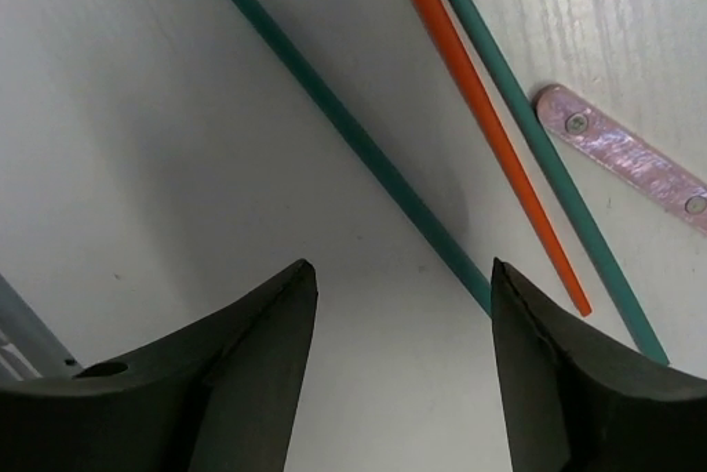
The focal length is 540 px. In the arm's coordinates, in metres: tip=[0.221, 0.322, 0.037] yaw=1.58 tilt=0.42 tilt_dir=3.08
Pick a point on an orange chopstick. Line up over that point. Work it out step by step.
Orange chopstick: pixel (477, 98)
Spot straight below the gripper: (402, 226)
Error right in the picture ≈ 0.021 m
Error up in the picture ≈ 0.043 m
Picture right, in the arm's axes = (cos(yaw), sin(yaw)) = (cos(1.58), sin(1.58)) = (-0.009, 1.000)
Picture up, in the arm's axes = (-sin(yaw), cos(yaw)) = (-1.000, -0.009)
Move = error right * picture right + error up * picture up = 0.021 * (-0.009, 1.000) + 0.043 * (-1.000, -0.009) = (-0.043, 0.021) m
New position = tip + move = (0.221, 0.322) + (-0.043, 0.021) = (0.178, 0.343) m
Length of the move = sqrt((-0.043)^2 + 0.021^2) = 0.048 m
Lined up already (within 0.02 m)? 0.048 >= 0.02, so no
